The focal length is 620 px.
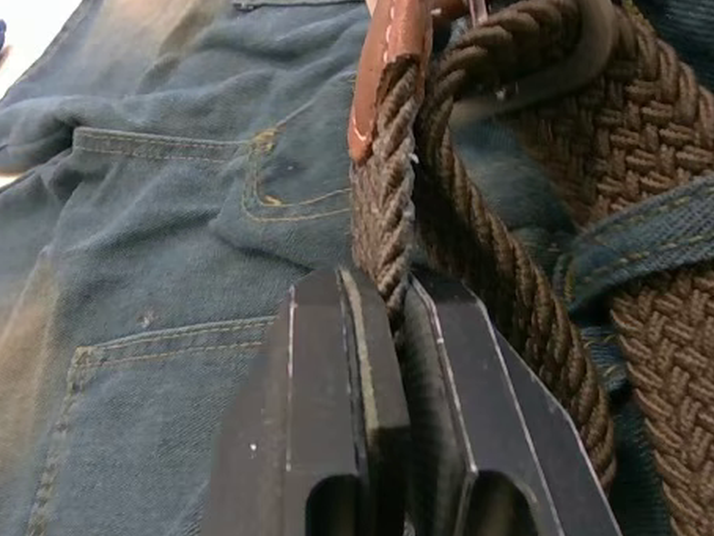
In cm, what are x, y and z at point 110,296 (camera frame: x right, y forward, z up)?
(-10.0, 24.5, -1.1)

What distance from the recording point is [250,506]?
5.6 centimetres

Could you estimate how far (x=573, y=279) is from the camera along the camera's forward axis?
0.111 metres

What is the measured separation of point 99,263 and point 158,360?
0.072m

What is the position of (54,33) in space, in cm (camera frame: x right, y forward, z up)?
(-24.0, 47.3, 18.6)

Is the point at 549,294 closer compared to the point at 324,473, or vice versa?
the point at 324,473

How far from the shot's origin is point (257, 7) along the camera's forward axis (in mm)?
301

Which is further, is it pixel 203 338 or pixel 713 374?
pixel 203 338

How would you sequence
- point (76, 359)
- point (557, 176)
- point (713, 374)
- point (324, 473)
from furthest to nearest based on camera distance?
point (76, 359) > point (557, 176) > point (713, 374) > point (324, 473)

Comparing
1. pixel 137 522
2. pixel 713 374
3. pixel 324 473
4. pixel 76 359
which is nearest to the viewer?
pixel 324 473

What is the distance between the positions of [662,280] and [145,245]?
0.660 feet

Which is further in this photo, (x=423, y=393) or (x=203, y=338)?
(x=203, y=338)

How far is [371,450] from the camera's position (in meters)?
0.061

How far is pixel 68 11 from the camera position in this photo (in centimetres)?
47.6

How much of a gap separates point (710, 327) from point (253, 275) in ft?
0.463

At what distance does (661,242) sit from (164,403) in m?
0.157

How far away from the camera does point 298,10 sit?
0.901 ft

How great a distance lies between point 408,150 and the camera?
3.40 inches

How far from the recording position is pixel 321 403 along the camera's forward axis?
0.062 meters

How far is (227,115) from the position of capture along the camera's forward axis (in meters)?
0.260

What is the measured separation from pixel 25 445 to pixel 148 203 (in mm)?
108

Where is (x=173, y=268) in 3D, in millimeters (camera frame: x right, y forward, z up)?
(-70, 232, 0)
